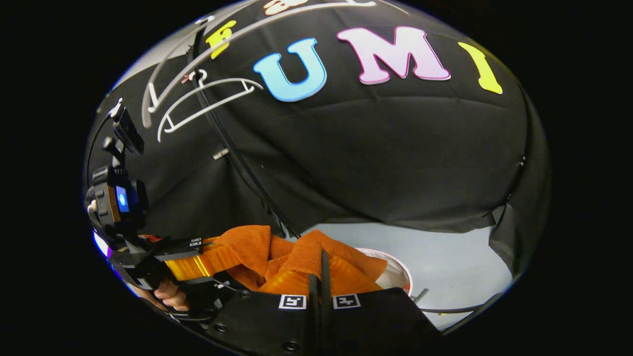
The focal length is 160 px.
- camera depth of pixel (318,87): 51.7 cm.
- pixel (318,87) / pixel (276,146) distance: 43.7 cm.
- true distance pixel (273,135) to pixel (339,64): 51.3 cm.
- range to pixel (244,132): 81.1 cm.
